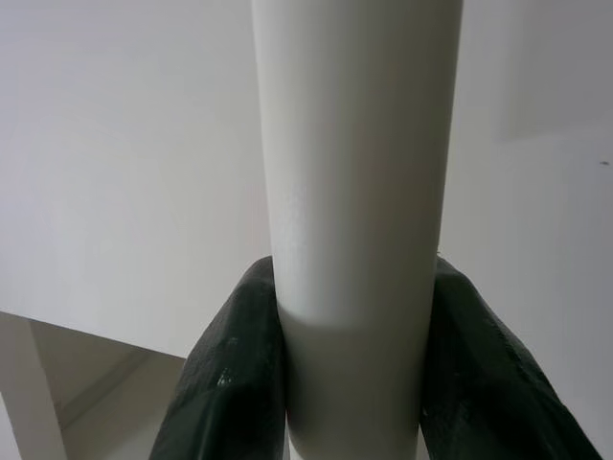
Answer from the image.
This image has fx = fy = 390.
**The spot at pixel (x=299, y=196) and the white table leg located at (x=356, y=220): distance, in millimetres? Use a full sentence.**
The segment joining the spot at pixel (x=299, y=196) and the white table leg located at (x=356, y=220) has a length of 10 millimetres.

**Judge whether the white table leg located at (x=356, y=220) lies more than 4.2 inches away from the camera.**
no

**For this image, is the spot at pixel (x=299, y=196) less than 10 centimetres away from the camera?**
yes

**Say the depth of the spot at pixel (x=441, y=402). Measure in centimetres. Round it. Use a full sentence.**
The camera is separated from the spot at pixel (x=441, y=402) by 6 centimetres.

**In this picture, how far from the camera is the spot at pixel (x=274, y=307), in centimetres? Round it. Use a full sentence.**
Relative to the camera, the spot at pixel (x=274, y=307) sits at a depth of 7 centimetres.

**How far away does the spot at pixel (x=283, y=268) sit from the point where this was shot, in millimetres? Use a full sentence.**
Looking through the camera, the spot at pixel (x=283, y=268) is about 66 millimetres away.

